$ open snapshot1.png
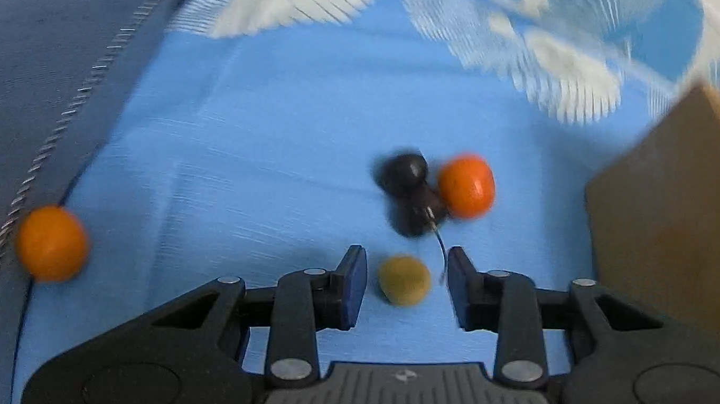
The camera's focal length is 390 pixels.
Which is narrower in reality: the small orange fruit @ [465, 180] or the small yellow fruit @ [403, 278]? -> small yellow fruit
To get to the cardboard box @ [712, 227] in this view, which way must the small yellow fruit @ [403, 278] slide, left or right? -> right
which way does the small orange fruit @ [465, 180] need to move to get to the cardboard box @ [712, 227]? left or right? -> right
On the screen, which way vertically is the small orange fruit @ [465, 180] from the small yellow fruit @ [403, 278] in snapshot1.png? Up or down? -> up
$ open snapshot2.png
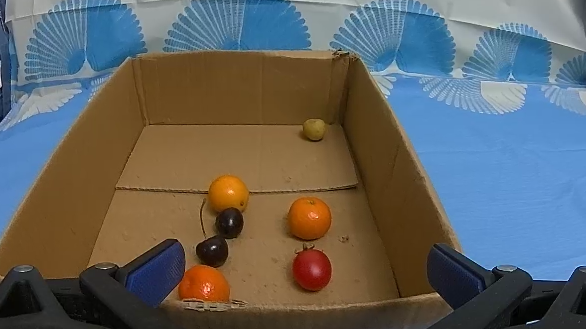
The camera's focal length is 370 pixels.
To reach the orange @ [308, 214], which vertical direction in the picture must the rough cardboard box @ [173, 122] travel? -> down
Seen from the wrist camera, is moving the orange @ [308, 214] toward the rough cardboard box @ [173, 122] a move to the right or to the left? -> left
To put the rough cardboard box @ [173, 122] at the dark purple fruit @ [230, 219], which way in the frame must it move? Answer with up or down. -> down
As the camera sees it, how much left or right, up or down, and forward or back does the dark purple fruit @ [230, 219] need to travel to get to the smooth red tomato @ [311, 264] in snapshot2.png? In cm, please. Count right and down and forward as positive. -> [7, 3, -5]
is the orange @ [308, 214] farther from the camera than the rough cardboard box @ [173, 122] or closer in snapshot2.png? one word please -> closer
